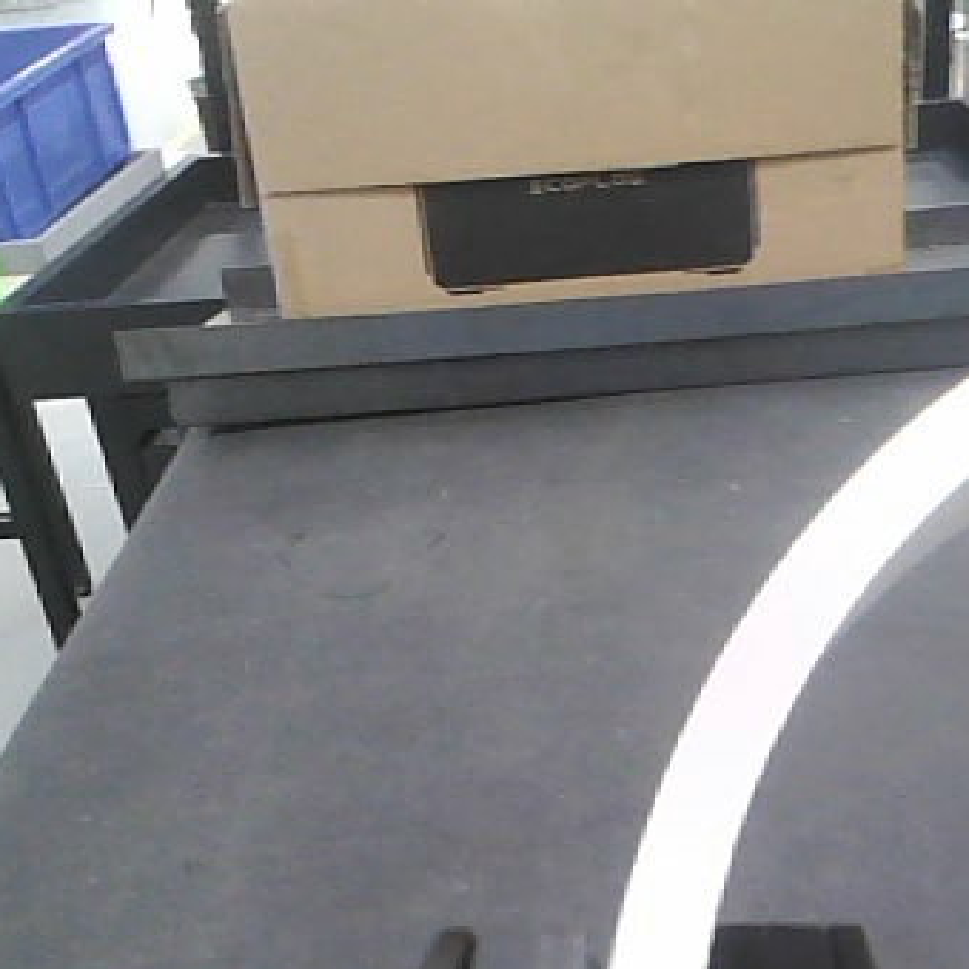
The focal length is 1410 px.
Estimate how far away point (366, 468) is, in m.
1.004
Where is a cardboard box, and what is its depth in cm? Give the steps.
Location: (568, 118)
Edges: (255, 159), (904, 159)
Size in the image = 904 - 255 = 649 px
True size ≈ 46.2 cm
Depth = focal length · true size / size in the image = 1410 · 46.2 / 649 = 100.4 cm
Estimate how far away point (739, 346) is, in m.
1.063
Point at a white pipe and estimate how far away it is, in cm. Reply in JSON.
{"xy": [882, 514], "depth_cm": 11.9}
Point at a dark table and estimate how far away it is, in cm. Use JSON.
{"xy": [314, 745], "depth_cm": 71.7}
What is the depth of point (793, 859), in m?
0.607
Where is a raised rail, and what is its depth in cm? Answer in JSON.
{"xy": [599, 357], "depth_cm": 106.3}
